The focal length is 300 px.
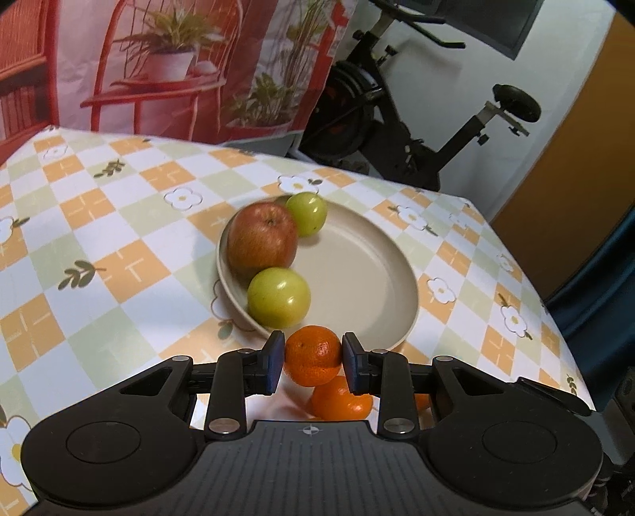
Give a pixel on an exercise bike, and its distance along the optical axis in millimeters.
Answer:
(390, 142), 1157 millimeters

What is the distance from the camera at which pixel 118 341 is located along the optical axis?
18.1cm

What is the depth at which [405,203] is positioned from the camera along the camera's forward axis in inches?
18.16

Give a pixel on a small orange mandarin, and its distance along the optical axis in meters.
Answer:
[312, 353], 0.142 meters

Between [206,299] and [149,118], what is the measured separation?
71.6 cm

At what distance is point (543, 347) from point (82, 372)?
0.538 meters

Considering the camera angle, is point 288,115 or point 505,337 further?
point 288,115

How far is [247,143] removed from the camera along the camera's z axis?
1074 mm

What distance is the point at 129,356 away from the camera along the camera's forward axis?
0.178 meters

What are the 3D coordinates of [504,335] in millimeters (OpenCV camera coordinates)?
(251, 88, 319)

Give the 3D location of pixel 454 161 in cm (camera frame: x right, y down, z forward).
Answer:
(70.4, -51.9, 126.7)

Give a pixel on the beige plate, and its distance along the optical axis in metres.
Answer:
(368, 278), 0.304 metres

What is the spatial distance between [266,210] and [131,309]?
5.38 inches

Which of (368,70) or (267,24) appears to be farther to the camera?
(368,70)

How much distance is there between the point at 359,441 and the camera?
0.183 ft

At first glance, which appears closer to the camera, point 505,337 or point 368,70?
point 505,337

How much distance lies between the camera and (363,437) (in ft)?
0.187

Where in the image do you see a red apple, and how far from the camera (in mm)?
(262, 239), 225 mm

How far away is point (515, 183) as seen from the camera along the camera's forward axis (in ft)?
3.660

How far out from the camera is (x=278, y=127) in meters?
1.125

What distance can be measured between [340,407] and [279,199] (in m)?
0.218
